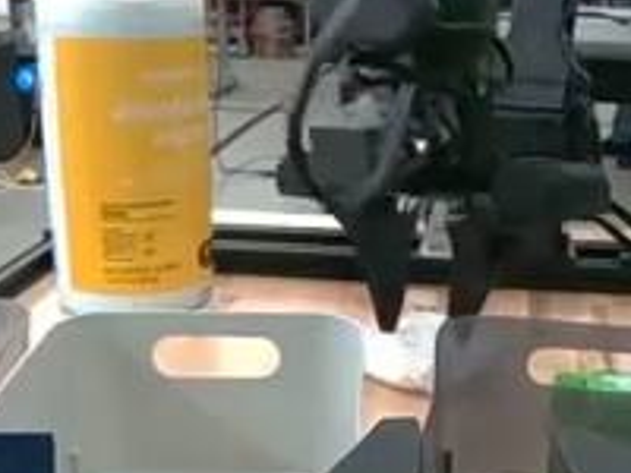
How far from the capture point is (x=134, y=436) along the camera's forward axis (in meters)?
0.498

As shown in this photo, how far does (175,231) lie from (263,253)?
11.9 cm

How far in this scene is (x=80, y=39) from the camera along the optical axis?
62.2cm

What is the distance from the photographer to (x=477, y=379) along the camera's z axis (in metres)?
0.464

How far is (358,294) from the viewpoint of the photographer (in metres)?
0.732

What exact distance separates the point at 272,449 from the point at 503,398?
115 millimetres

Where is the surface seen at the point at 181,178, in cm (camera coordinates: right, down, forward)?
(-8.4, -3.6, 66.0)

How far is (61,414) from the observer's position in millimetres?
462

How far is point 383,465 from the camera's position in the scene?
0.302ft

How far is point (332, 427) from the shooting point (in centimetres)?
48.8

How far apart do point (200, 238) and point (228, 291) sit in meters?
0.065

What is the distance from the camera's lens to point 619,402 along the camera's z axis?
0.452m

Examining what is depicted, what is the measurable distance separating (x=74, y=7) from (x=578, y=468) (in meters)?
0.574

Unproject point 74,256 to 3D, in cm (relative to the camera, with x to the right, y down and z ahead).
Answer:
(-15.3, 1.4, 66.8)

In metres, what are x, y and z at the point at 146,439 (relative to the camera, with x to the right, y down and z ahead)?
(-0.081, 0.099, 0.499)

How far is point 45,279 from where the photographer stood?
74.7cm
